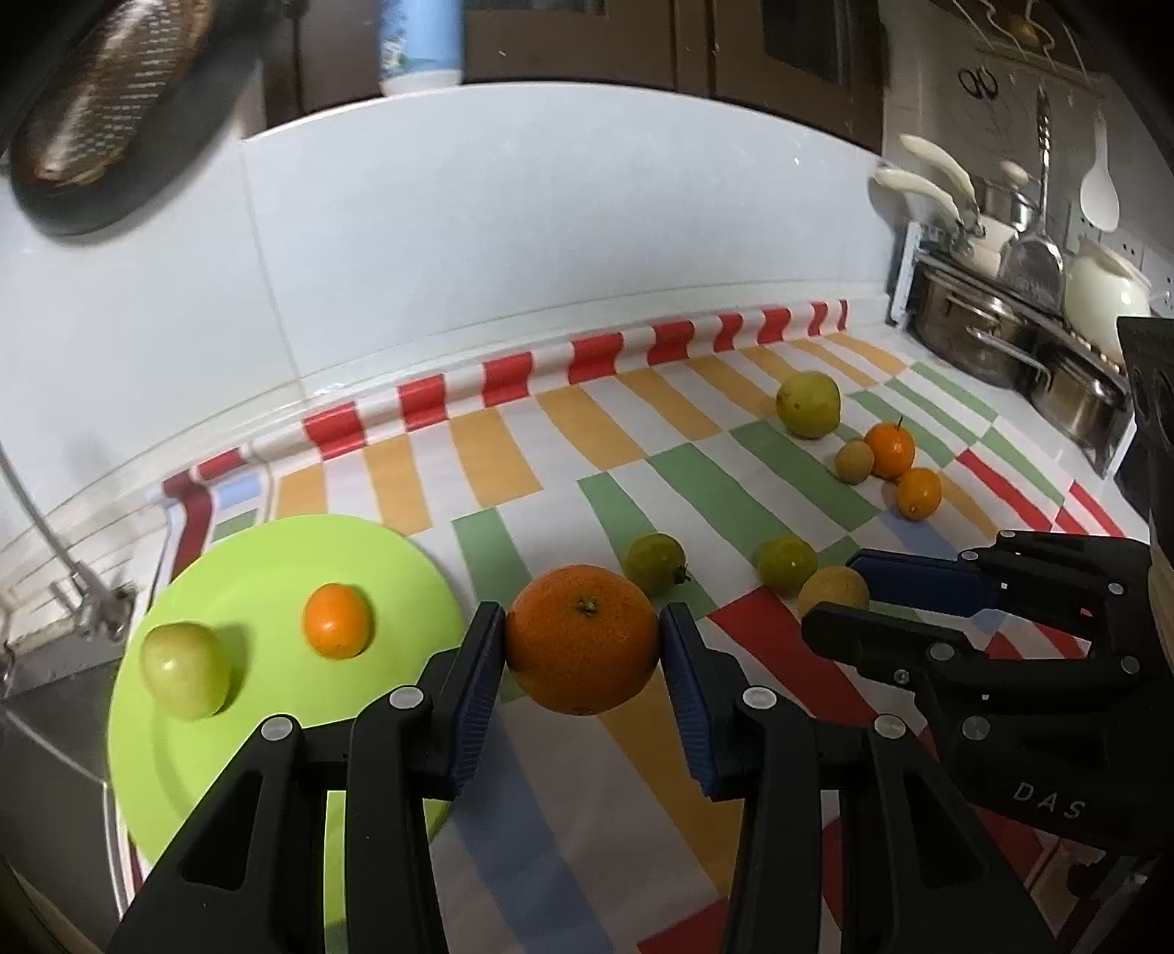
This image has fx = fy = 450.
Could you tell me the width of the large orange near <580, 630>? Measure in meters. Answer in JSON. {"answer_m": 0.039}
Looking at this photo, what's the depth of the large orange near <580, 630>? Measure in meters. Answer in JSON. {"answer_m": 0.104}
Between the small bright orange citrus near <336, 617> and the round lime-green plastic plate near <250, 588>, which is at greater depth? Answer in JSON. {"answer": "round lime-green plastic plate"}
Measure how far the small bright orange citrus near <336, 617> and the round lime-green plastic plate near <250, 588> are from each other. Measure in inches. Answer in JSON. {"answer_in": 3.5}
